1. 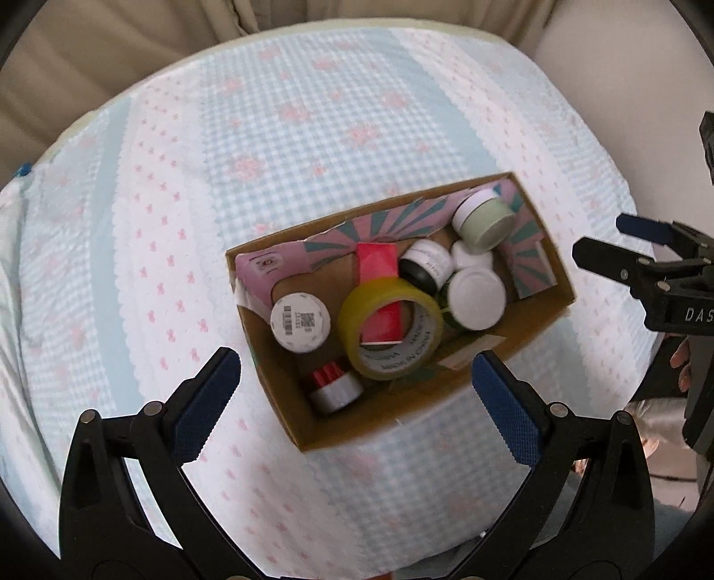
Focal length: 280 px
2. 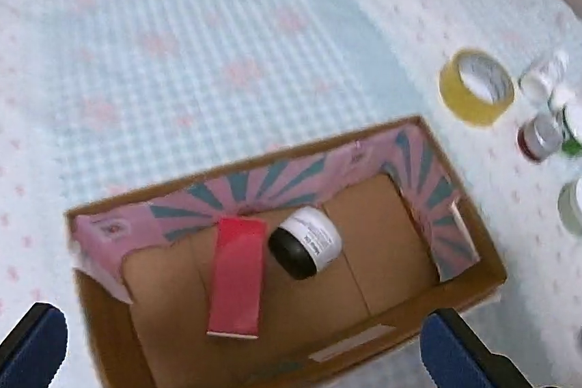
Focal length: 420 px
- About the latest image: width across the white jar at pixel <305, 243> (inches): 2
